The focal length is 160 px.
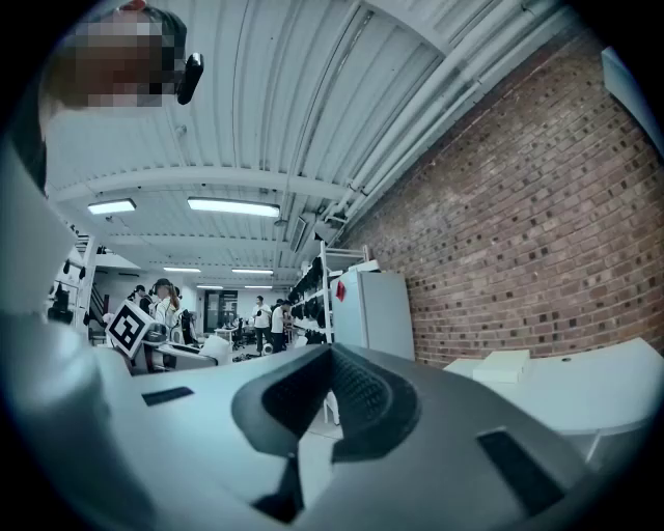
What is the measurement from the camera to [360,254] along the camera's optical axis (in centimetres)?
198.2

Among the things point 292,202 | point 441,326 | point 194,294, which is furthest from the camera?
point 194,294

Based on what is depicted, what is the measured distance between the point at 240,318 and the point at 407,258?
17.358ft

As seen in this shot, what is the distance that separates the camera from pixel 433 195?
46.95 inches

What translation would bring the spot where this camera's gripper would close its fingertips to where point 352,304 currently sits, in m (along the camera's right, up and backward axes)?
(0.148, -0.239, -1.104)

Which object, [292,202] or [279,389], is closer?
[279,389]

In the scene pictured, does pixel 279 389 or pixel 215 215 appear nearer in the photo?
pixel 279 389

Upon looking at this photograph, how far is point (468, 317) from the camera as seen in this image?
2.895 ft

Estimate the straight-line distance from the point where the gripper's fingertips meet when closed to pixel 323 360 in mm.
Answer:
15

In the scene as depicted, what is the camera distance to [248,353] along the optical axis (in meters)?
4.125

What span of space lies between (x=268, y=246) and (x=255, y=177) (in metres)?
2.116

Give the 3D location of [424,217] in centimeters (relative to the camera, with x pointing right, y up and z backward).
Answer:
(83.1, 46.2, -128.6)

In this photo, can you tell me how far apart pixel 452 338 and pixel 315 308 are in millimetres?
1386

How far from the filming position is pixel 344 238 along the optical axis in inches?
110.32

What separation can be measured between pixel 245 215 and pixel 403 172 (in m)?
2.640

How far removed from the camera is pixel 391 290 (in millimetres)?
1289

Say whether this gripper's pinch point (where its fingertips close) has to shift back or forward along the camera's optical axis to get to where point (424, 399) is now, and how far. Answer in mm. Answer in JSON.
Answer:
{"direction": "back", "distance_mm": 64}

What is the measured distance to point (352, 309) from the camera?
1208 millimetres

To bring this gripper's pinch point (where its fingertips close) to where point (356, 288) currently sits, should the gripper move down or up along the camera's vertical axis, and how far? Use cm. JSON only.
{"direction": "down", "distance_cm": 10.9}

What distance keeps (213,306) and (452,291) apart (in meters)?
6.045

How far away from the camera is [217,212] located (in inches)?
93.31

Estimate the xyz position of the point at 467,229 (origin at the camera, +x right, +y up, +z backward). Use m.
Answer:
(0.971, 0.276, -0.925)

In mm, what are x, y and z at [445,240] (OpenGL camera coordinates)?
(895, 221, -1097)

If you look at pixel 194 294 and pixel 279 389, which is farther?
pixel 194 294

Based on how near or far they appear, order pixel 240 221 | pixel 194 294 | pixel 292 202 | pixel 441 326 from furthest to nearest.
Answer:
1. pixel 194 294
2. pixel 240 221
3. pixel 292 202
4. pixel 441 326

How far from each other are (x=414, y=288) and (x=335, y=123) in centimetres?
183.0

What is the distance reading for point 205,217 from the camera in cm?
242.2
